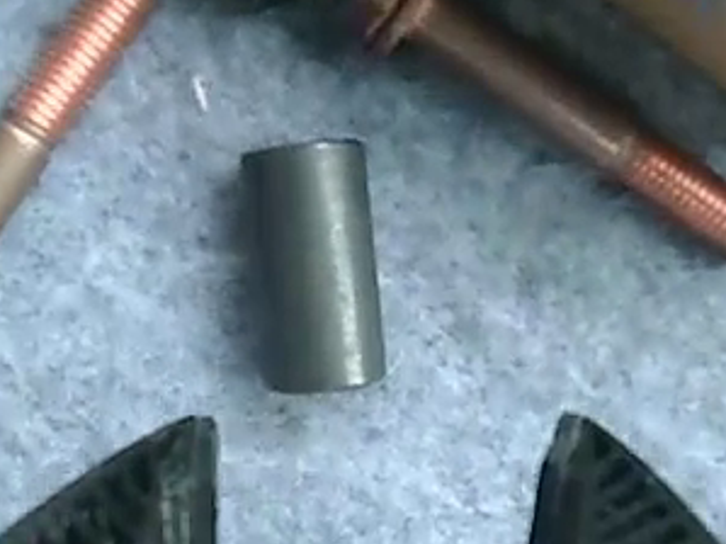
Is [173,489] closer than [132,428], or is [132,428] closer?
[173,489]

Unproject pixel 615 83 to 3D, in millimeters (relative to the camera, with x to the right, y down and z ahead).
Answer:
(38, -28, 167)

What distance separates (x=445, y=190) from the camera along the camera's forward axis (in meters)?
0.165

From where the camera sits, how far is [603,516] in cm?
10.9

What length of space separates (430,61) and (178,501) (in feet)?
0.266

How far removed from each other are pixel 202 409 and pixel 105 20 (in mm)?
59

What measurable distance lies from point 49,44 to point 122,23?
0.011 m

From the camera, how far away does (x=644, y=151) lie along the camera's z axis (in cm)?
16.0

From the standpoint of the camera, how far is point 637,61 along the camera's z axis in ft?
0.548

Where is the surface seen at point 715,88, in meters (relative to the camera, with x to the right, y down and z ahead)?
(0.053, -0.028, 0.168)

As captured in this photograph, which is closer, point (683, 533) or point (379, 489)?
point (683, 533)

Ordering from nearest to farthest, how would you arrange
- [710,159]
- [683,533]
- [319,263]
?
[683,533] → [319,263] → [710,159]

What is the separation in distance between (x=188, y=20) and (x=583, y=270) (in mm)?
70

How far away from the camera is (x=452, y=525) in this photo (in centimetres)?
16.9

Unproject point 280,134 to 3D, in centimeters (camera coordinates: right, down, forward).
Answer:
(-1.2, -2.1, 16.2)

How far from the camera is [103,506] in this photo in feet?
0.354

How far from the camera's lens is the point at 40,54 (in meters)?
0.157

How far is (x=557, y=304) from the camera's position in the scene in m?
0.168

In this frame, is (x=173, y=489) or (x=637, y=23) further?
(x=637, y=23)

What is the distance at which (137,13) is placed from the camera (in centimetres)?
15.3

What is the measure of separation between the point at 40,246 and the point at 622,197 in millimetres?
88

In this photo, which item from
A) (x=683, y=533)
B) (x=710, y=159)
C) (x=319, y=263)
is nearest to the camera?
(x=683, y=533)
